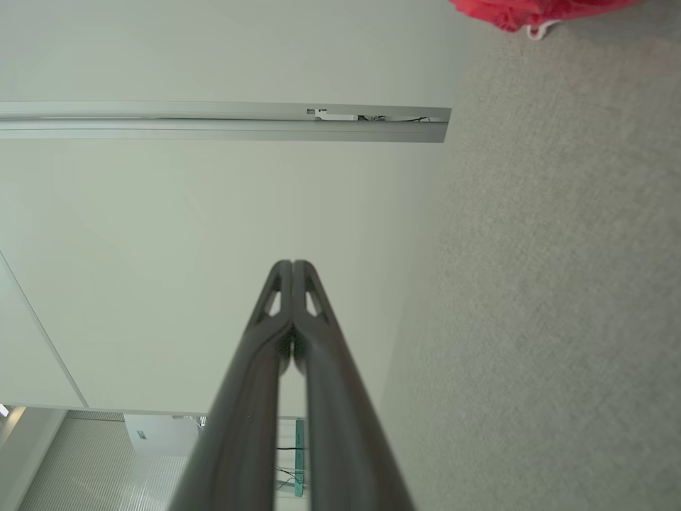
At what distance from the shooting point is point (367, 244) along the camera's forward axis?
80.4 cm

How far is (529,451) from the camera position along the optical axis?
0.213 meters

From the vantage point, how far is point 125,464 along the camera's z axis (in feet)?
6.635

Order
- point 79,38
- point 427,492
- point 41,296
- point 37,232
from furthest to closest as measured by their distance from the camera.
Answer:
point 41,296 > point 37,232 > point 79,38 > point 427,492

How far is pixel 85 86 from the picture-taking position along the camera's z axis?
1.820 ft

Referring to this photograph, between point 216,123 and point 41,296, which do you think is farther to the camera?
point 41,296

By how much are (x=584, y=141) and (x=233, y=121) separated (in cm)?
58.0

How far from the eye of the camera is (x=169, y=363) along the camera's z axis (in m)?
1.019

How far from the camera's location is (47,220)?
0.698m

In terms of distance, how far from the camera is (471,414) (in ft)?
0.921

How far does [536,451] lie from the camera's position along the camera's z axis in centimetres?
20.7

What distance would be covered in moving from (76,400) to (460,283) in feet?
4.518

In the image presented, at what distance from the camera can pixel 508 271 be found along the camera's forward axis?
0.779 ft

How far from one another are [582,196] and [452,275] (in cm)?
15.4

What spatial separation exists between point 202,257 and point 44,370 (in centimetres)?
76.4

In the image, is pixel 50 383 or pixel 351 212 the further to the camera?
pixel 50 383

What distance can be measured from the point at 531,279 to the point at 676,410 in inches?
3.55

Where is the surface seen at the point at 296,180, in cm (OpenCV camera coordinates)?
(-9.1, -15.4, 70.1)

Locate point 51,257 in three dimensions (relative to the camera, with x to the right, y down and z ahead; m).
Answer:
(-0.706, 0.005, 0.756)

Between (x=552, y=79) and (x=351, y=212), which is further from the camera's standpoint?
(x=351, y=212)

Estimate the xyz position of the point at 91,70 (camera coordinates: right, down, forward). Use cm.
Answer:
(-43.4, -32.4, 54.1)

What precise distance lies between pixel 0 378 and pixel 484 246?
1.525m

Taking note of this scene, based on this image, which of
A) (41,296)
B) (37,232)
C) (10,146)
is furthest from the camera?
(41,296)
